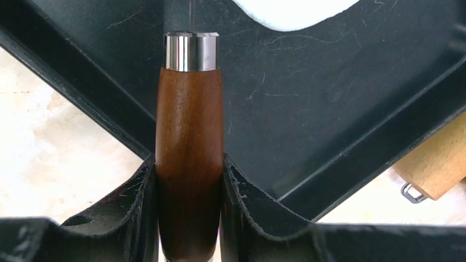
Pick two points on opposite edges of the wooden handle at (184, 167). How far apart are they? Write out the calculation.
Actual size ≈ 2.5 cm
Edge pixels: (156, 167), (223, 167)
Size in pixels = 223 - 156 = 67 px
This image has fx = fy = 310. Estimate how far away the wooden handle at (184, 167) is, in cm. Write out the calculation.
Depth = focal length · actual size / size in pixels = 310 · 2.5 / 67 = 11.6 cm
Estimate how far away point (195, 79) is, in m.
0.108
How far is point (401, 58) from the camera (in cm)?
21.1
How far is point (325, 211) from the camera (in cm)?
22.9
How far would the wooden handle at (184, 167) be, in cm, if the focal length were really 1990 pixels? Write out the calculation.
Depth = focal length · actual size / size in pixels = 1990 · 2.5 / 67 = 74.3 cm
